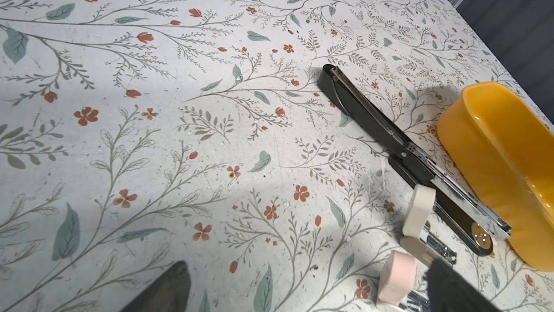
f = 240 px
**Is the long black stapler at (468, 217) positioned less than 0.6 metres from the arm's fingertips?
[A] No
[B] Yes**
[B]

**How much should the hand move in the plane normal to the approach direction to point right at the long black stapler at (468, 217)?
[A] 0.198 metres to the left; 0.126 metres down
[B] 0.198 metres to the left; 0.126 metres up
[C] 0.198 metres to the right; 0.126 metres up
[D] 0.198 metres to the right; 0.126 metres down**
[D]

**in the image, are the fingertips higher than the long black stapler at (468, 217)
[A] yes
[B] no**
[B]

